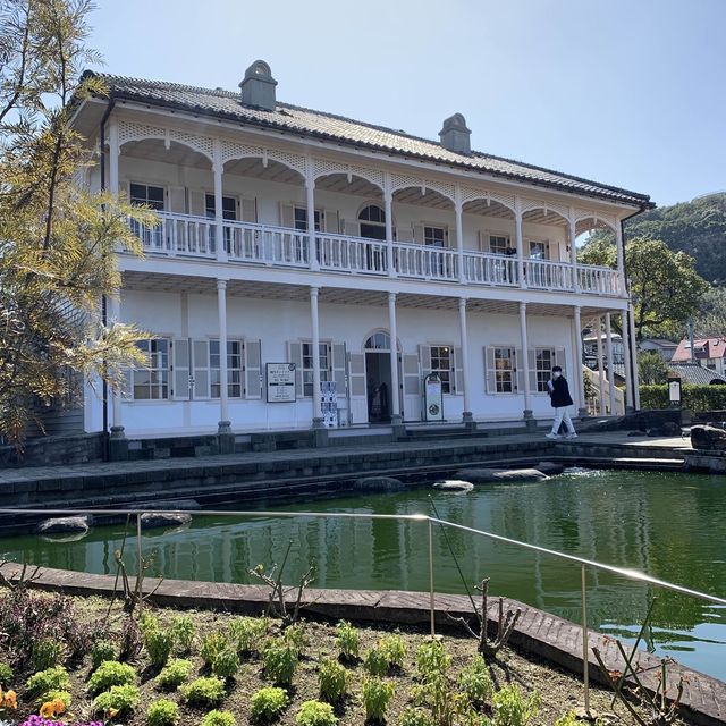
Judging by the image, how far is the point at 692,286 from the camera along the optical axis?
34656mm

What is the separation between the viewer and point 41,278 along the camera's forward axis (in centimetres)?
442

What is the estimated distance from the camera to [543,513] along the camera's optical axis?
9.76 meters

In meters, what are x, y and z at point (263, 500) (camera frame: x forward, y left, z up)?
(11.52, 1.63, -2.26)

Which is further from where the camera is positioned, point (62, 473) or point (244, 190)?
point (244, 190)

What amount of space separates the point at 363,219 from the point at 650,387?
17.8m

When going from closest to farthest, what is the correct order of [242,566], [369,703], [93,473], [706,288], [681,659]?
[369,703] → [681,659] → [242,566] → [93,473] → [706,288]

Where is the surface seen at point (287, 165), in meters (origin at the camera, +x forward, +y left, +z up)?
(16.06, 1.73, 4.53)

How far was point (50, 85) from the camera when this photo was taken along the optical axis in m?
4.55

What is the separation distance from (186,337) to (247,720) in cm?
1368

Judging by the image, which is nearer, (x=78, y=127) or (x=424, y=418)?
(x=78, y=127)

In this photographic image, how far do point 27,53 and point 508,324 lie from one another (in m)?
18.6

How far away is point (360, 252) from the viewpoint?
57.4 ft

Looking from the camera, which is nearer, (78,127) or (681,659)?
(681,659)

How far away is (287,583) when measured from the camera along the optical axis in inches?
251

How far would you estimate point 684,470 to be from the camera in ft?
44.2

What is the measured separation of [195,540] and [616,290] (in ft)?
57.1

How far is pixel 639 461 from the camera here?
1434cm

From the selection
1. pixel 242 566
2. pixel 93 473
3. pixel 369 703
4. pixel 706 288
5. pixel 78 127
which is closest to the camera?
pixel 369 703

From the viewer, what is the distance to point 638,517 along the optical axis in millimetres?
9227

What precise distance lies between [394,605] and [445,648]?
577 mm

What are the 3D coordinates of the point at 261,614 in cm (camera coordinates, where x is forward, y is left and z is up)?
(469, 68, -168)

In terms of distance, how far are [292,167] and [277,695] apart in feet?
47.0
